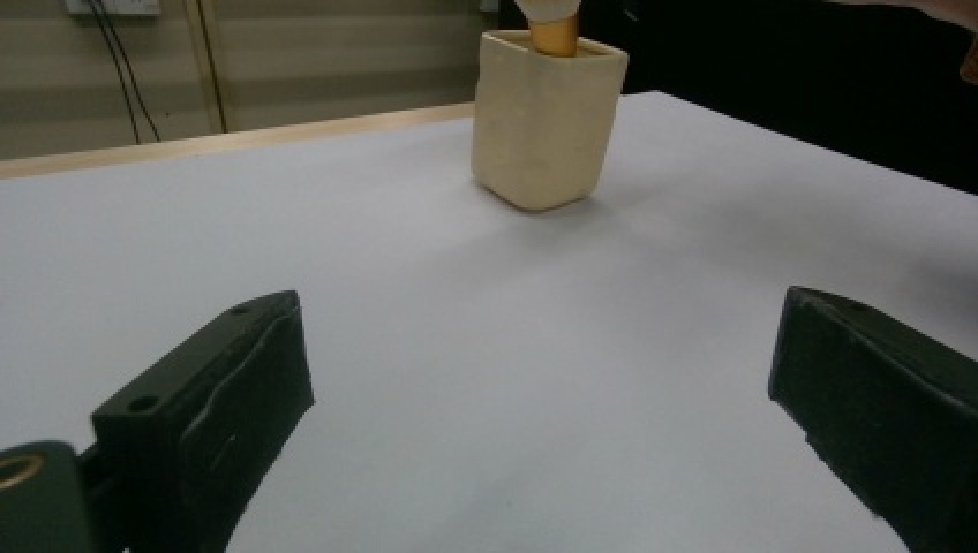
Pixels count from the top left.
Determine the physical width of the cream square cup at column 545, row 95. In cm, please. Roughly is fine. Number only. 10
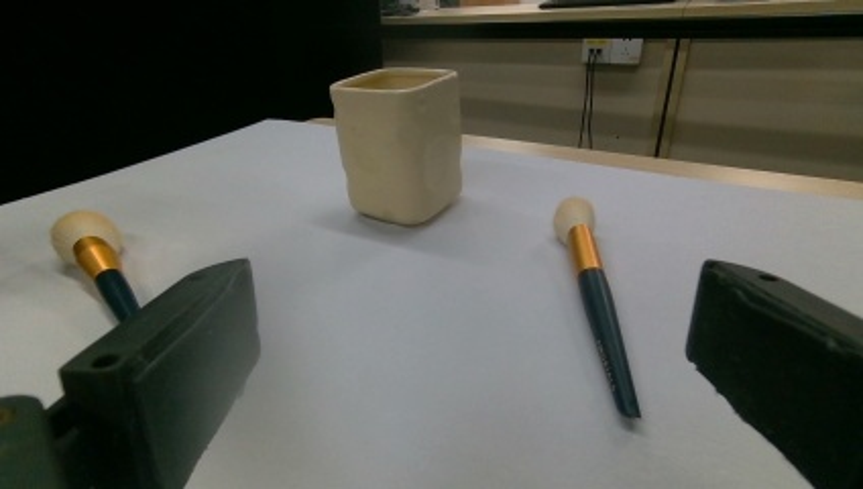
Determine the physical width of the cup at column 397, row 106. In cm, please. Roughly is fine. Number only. 10
